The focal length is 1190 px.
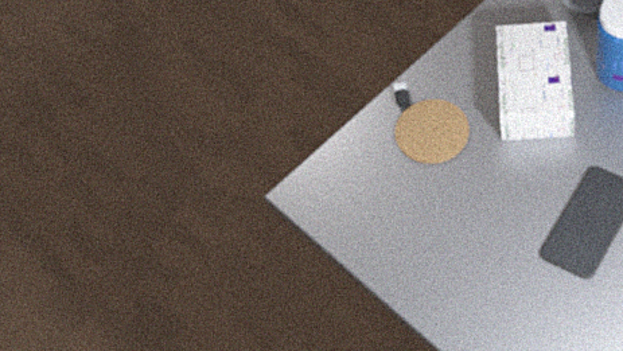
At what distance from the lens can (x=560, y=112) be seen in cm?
142.7

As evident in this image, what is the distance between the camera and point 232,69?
2646 millimetres

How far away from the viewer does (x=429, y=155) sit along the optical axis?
1491mm

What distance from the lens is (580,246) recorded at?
1.383 metres

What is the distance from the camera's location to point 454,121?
1509 mm

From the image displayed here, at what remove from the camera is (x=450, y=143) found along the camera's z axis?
1.494 m

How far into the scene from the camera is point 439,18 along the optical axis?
2.613 meters

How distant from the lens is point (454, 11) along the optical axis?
8.581 feet
